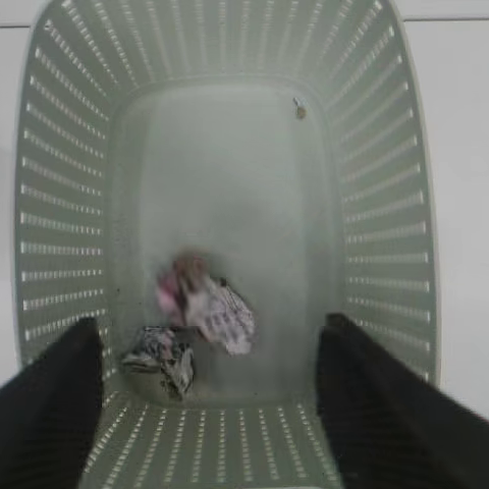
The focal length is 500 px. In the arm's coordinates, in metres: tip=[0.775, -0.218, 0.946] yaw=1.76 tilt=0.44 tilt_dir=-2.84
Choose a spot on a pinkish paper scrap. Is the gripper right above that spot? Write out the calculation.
Pinkish paper scrap: pixel (205, 306)
Where the gripper would land: (216, 273)
Error right in the picture ≈ -0.006 m
Error up in the picture ≈ -0.016 m
Picture right, in the arm's axes = (cos(yaw), sin(yaw)) = (cos(1.76), sin(1.76)) = (-0.188, 0.982)
Picture up, in the arm's axes = (-sin(yaw), cos(yaw)) = (-0.982, -0.188)
Move = error right × picture right + error up × picture up = -0.006 × (-0.188, 0.982) + (-0.016) × (-0.982, -0.188) = (0.017, -0.003) m
Goal = tip + move = (0.775, -0.218) + (0.017, -0.003) = (0.792, -0.221) m
Length of the move = √(0.017² + (-0.003)²) = 0.017 m
Lined up (within 0.02 m)? 0.017 < 0.02, so yes
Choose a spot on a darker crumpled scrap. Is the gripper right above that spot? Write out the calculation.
Darker crumpled scrap: pixel (160, 357)
Where the gripper would land: (216, 273)
Error right in the picture ≈ -0.028 m
Error up in the picture ≈ -0.041 m
Picture right, in the arm's axes = (cos(yaw), sin(yaw)) = (cos(1.76), sin(1.76)) = (-0.188, 0.982)
Picture up, in the arm's axes = (-sin(yaw), cos(yaw)) = (-0.982, -0.188)
Move = error right × picture right + error up × picture up = -0.028 × (-0.188, 0.982) + (-0.041) × (-0.982, -0.188) = (0.046, -0.020) m
Goal = tip + move = (0.775, -0.218) + (0.046, -0.020) = (0.821, -0.238) m
Length of the move = √(0.046² + (-0.020)²) = 0.050 m
Lined up (within 0.02 m)? 0.050 ≥ 0.02, so no
